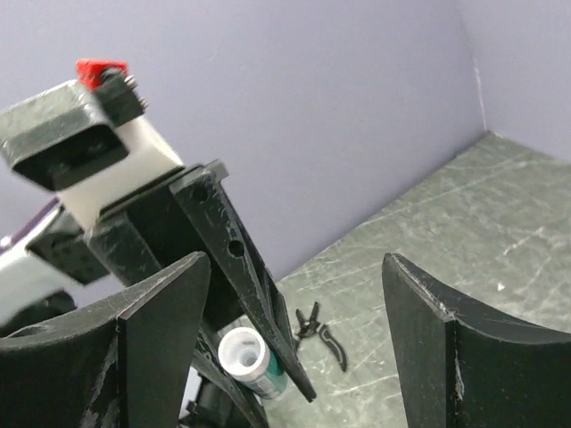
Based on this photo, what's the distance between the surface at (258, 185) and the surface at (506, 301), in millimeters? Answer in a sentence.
The distance separating the surface at (258, 185) and the surface at (506, 301) is roughly 485 millimeters.
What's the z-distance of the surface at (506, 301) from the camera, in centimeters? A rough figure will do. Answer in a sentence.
The distance between the lens and the surface at (506, 301) is 57 centimeters.
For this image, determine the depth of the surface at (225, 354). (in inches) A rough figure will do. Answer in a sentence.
Looking through the camera, the surface at (225, 354) is about 7 inches away.
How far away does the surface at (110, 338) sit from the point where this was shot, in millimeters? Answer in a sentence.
The surface at (110, 338) is at a depth of 79 millimeters.
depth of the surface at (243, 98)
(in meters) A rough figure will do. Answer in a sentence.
In camera coordinates, the surface at (243, 98) has a depth of 0.70 meters.
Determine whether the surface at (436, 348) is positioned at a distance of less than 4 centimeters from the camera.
nope
